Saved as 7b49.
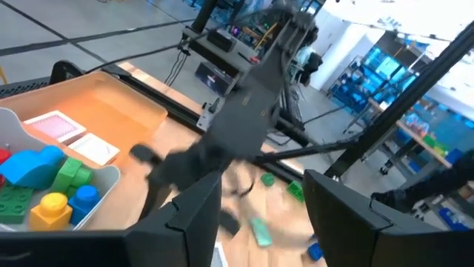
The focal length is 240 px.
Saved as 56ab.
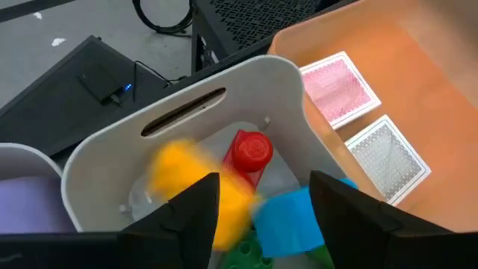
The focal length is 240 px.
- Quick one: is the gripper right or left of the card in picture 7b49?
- right
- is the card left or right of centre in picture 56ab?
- right
